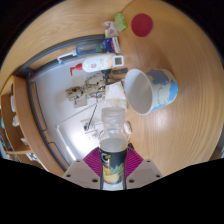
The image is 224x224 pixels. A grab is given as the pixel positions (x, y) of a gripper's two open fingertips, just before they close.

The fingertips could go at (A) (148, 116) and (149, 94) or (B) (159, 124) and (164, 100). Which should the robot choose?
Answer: A

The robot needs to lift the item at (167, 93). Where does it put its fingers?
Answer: [[141, 67], [153, 112]]

